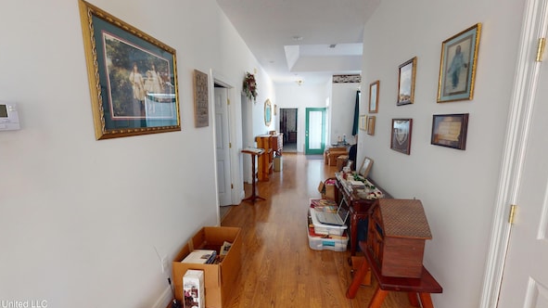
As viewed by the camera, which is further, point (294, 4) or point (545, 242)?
point (294, 4)

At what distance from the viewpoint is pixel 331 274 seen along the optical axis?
7.22ft

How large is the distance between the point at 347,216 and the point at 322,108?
7189mm

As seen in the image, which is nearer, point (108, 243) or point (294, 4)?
point (108, 243)

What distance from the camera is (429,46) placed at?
1654 mm

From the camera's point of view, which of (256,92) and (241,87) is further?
(256,92)

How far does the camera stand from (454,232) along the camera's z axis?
1394 millimetres

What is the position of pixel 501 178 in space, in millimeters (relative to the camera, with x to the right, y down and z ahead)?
(1089, 118, 1057)

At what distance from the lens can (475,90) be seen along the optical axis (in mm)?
1229

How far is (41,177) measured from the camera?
3.07 feet

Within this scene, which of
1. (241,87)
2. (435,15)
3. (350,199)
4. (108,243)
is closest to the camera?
(108,243)

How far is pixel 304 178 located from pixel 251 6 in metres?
3.98

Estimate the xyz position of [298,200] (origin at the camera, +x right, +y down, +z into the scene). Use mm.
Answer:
(458, 875, 4160)

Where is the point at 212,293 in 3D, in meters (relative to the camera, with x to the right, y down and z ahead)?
(-0.48, 1.09, 1.76)

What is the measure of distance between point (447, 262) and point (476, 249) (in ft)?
1.01

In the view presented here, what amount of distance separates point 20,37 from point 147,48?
28.9 inches

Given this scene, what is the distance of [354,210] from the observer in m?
2.19

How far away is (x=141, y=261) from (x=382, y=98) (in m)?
2.79

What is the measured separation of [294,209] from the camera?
3786 millimetres

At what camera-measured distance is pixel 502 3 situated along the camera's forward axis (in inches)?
42.6

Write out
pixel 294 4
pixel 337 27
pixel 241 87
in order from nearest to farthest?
pixel 294 4, pixel 337 27, pixel 241 87

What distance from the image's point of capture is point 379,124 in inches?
106

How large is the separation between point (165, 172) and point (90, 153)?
0.65 meters
